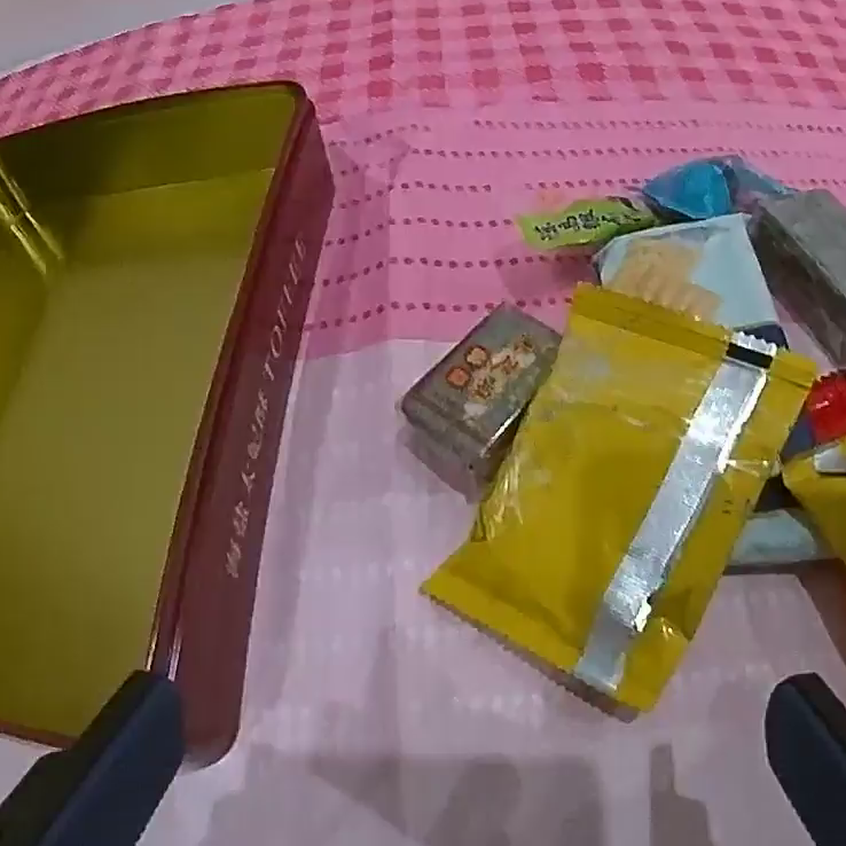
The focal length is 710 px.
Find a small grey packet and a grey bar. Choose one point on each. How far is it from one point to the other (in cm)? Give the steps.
Small grey packet: pixel (476, 398), depth: about 19.6 cm
Grey bar: pixel (831, 272), depth: about 20.9 cm
Difference across the image: about 12.8 cm
Depth difference = 20.9 - 19.6 = 1.3 cm
Total distance = sqrt(difference across the image^2 + depth difference^2) = sqrt(12.8^2 + 1.3^2) = 12.9 cm
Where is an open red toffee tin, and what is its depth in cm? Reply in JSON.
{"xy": [52, 409], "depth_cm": 23.3}
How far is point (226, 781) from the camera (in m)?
0.17
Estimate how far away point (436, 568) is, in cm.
19.8
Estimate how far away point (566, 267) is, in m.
0.25
